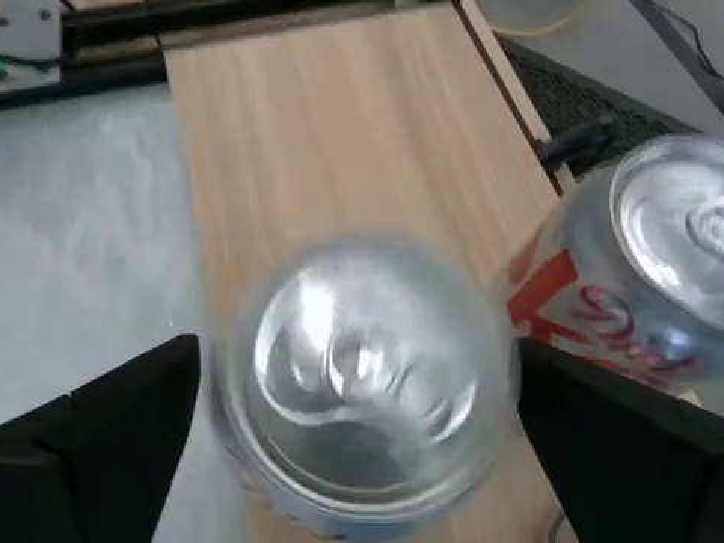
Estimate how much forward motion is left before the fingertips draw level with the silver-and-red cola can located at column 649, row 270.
1.6 cm
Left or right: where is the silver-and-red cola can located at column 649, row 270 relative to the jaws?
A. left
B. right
B.
